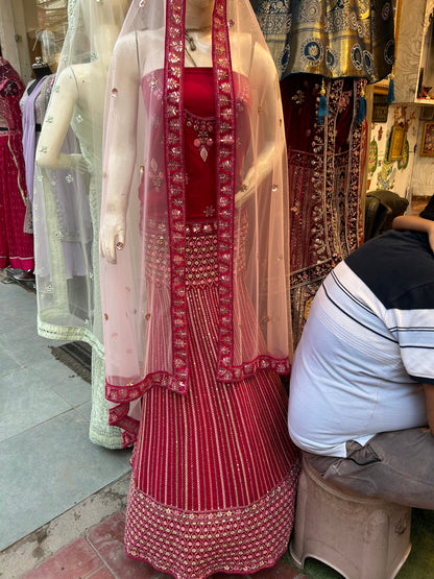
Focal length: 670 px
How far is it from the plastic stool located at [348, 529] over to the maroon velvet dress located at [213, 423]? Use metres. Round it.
0.5 meters.
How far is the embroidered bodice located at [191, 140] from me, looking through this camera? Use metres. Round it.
1.8 meters.
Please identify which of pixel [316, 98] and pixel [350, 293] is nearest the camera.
Pixel [350, 293].
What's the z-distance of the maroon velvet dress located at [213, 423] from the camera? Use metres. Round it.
1.9 meters.
